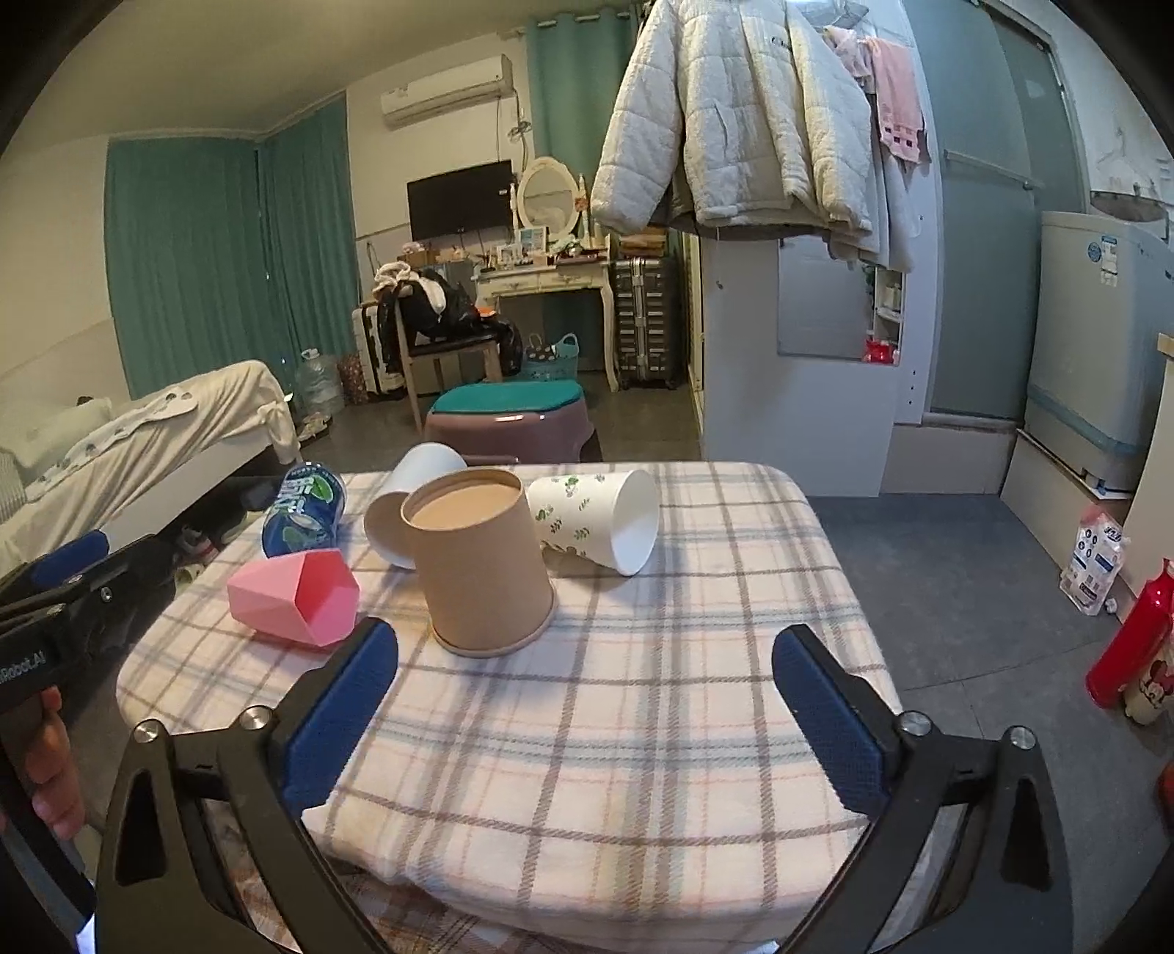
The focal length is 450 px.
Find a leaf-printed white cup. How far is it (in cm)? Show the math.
Position in the image: (599, 518)
Endpoints: (590, 474), (598, 565)
Size in pixels = √((598 − 590)² + (565 − 474)²) = 91 px
Physical size ≈ 6.1 cm
Depth = focal length × physical size ÷ size in pixels = 450 × 6.1 ÷ 91 = 30.2 cm
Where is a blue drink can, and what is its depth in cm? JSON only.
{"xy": [305, 507], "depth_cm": 31.3}
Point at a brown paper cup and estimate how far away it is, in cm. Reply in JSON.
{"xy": [481, 562], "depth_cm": 23.1}
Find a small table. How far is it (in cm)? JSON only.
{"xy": [661, 734], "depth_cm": 19.8}
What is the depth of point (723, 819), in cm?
15.3
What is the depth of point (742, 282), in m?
1.035
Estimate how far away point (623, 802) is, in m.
0.167
